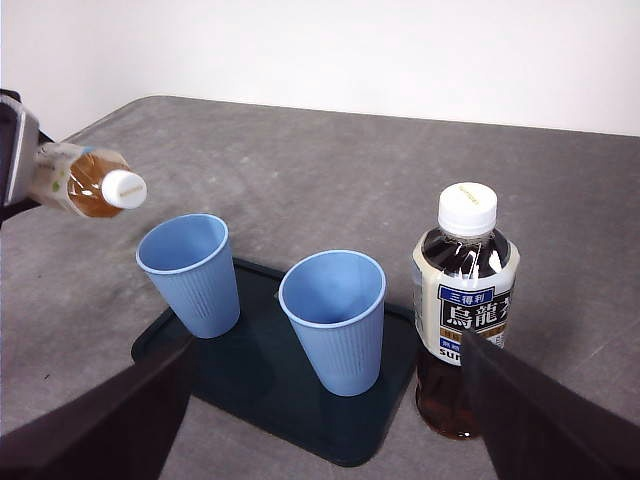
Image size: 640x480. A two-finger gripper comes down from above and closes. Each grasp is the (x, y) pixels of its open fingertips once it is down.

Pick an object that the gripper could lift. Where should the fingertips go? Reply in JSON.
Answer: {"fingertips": [[154, 296], [234, 242]]}

